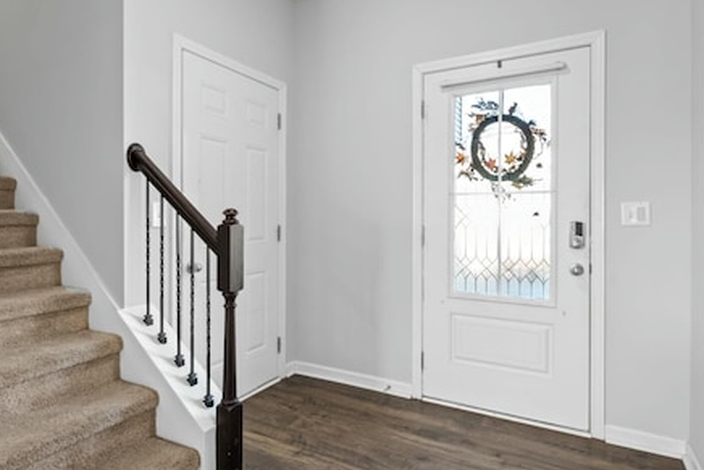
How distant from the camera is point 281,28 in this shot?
10.3 feet

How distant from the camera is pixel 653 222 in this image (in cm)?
220

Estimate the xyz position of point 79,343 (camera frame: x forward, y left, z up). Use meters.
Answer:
(2.01, 1.19, -0.47)

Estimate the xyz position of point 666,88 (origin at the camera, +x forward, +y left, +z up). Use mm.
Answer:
(2140, -1515, 711)

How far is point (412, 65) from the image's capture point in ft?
9.17

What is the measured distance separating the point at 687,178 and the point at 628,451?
135 centimetres

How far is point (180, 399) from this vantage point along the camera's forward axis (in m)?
1.90

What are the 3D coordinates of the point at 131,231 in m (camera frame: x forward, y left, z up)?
(2.19, 1.06, 0.02)

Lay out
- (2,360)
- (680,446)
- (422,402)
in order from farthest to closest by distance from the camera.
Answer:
(422,402)
(680,446)
(2,360)

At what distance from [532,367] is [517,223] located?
80 centimetres

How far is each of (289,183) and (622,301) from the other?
2.17 meters

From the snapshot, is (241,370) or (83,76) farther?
(241,370)

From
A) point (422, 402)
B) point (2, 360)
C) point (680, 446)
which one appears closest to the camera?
point (2, 360)

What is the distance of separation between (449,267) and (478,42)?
1339 mm

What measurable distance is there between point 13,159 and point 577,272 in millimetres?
3237

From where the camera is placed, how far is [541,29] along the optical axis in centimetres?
242

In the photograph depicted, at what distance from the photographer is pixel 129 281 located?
2.19m

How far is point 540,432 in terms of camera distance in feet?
8.07

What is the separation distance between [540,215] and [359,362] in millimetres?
1507

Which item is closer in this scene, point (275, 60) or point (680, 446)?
point (680, 446)

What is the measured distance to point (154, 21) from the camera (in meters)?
2.25

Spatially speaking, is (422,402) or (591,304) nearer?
(591,304)

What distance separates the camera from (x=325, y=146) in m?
3.13
